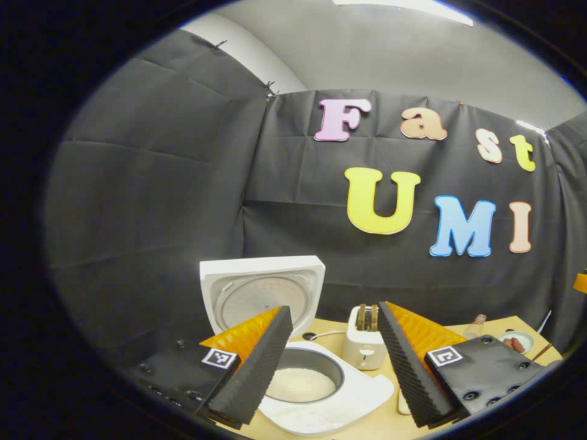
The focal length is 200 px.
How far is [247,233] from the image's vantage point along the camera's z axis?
1.050m

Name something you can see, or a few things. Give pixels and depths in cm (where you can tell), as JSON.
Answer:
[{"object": "toaster", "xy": [366, 346], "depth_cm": 40.6}, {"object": "rice cooker", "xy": [324, 397]}]

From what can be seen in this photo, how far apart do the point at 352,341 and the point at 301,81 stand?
3.135 m

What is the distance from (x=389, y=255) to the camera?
2.621 ft

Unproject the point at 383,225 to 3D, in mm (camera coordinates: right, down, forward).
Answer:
(404, 30, 810)

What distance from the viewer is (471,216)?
25.09 inches

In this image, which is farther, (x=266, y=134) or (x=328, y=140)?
(x=266, y=134)

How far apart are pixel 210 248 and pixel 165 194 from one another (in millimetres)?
359

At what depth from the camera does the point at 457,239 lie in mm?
672

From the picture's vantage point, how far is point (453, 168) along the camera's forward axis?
684 millimetres

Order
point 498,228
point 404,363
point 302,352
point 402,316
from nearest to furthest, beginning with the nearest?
1. point 404,363
2. point 402,316
3. point 302,352
4. point 498,228

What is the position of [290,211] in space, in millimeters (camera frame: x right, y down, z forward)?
(-15, -49, 963)

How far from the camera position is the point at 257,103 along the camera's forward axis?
999mm

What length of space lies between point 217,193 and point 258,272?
693 mm

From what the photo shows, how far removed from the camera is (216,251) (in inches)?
35.38

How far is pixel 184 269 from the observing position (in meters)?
0.740

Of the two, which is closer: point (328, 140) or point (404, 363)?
point (404, 363)

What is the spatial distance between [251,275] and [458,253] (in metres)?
0.916
